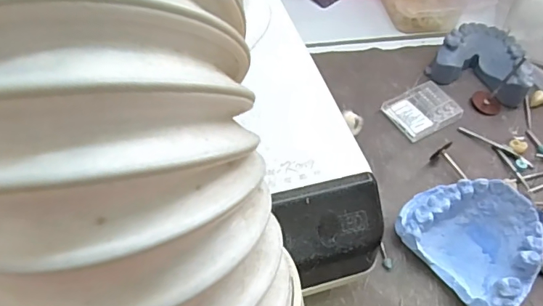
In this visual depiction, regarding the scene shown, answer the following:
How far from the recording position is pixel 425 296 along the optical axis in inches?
9.38

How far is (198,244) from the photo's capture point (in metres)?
0.08

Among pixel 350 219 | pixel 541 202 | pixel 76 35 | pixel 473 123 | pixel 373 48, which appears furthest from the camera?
pixel 373 48

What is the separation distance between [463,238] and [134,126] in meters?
0.22

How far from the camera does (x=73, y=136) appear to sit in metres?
0.07

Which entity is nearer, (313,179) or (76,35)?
(76,35)

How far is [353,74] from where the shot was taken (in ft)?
1.11

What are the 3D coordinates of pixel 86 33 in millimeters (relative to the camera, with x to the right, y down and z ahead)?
(-26, -17, 70)

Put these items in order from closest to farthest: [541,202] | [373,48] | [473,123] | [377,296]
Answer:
[377,296]
[541,202]
[473,123]
[373,48]

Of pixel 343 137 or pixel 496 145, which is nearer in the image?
pixel 343 137

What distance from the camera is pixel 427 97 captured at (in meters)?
0.32

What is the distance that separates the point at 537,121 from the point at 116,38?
32.3 cm

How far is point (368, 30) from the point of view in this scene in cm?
38.2

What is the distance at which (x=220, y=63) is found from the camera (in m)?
0.09

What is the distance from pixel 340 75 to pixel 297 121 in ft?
0.42

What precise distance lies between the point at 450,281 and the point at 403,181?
0.226 feet

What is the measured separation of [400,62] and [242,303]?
297 mm

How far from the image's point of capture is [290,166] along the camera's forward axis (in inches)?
7.93

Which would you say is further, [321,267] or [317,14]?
[317,14]

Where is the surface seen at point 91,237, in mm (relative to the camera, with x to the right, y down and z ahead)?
(-26, 12, 72)

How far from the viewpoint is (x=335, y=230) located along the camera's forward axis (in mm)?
196

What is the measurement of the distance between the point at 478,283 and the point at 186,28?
0.21 metres

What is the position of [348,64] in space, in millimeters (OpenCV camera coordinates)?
(56, -64, 345)
